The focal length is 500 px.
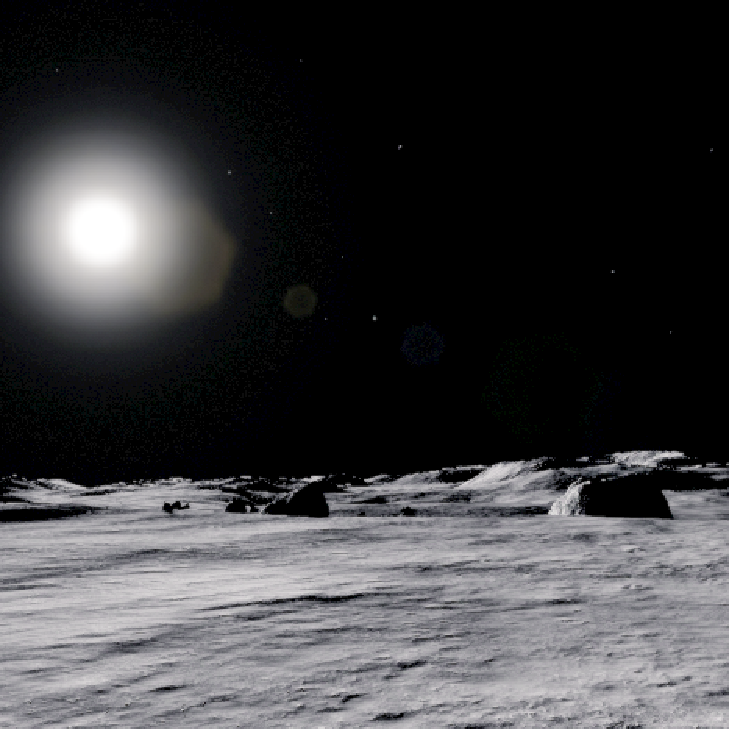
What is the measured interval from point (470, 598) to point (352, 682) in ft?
30.2

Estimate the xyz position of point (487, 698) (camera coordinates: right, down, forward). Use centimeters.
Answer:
(196, 536, 858)

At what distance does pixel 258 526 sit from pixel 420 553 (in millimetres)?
29881

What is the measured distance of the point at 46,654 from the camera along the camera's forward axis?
38.4 ft

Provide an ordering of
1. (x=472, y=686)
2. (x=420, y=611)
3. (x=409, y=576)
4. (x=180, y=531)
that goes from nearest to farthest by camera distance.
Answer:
(x=472, y=686)
(x=420, y=611)
(x=409, y=576)
(x=180, y=531)

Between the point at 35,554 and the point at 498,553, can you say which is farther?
the point at 35,554

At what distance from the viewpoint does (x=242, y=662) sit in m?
10.8

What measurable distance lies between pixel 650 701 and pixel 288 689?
5.85 meters

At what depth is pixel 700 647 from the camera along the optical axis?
11.5 m

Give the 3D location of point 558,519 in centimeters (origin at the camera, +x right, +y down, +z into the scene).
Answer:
(2103, 1691, 5682)

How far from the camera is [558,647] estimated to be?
38.2ft

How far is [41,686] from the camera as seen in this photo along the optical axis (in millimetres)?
9557

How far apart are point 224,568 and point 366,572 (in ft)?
26.9

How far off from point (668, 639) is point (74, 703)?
12.3 meters

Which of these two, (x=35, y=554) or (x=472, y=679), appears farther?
(x=35, y=554)

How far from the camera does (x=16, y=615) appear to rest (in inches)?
658

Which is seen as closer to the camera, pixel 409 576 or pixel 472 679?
pixel 472 679

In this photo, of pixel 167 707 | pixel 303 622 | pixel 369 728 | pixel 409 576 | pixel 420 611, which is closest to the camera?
pixel 369 728

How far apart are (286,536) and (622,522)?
3235 centimetres

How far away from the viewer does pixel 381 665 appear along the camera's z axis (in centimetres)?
1043

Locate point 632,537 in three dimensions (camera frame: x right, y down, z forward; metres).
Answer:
(19.75, 12.81, 38.67)

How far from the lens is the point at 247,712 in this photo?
813 cm

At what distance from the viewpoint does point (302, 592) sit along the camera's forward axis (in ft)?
63.9
